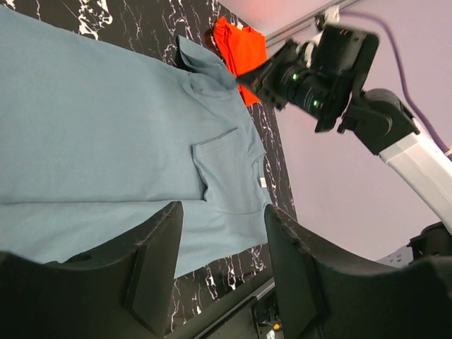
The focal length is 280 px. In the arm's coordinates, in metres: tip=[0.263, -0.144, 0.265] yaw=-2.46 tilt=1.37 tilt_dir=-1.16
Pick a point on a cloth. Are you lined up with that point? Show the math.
Cloth: at (114, 133)
Going straight down, the gripper lands at: (38, 240)
Gap right in the image ~ 0.063 m
Gap up in the image ~ 0.159 m
Image right, in the arm's axes = (cos(yaw), sin(yaw)) = (cos(-2.46), sin(-2.46)) = (-0.777, -0.630)
Image up, in the arm's axes = (-sin(yaw), cos(yaw)) = (0.630, -0.777)
Move = gap right * image right + gap up * image up = 0.063 * (-0.777, -0.630) + 0.159 * (0.630, -0.777) = (0.051, -0.163) m
Goal = tip + move = (0.263, -0.144) + (0.051, -0.163) = (0.314, -0.307) m
Length of the move = sqrt(0.051**2 + (-0.163)**2) = 0.171 m
Lined up (within 0.02 m)? 0.171 >= 0.02, so no
